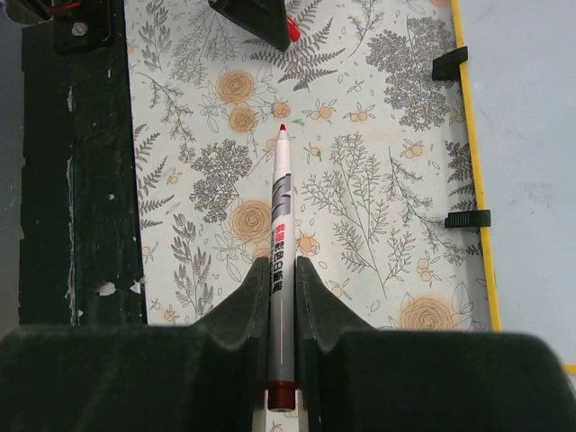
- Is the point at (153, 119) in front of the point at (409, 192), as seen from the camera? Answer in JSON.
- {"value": false}
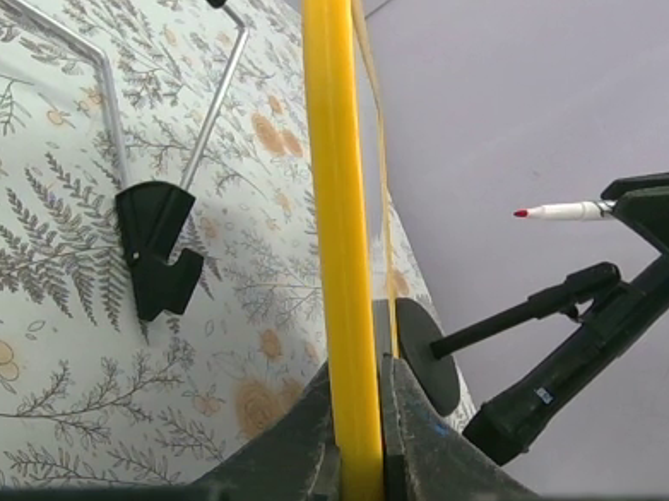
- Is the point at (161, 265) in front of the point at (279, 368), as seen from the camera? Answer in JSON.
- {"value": true}
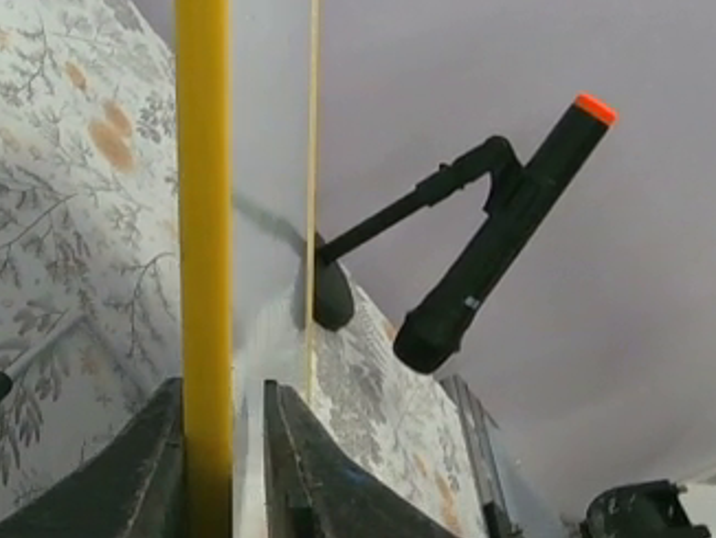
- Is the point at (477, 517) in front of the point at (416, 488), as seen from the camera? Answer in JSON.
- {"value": false}
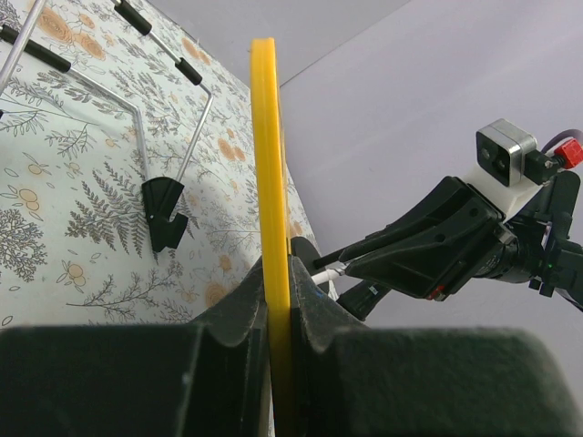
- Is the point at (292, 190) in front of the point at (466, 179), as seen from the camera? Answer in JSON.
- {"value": false}
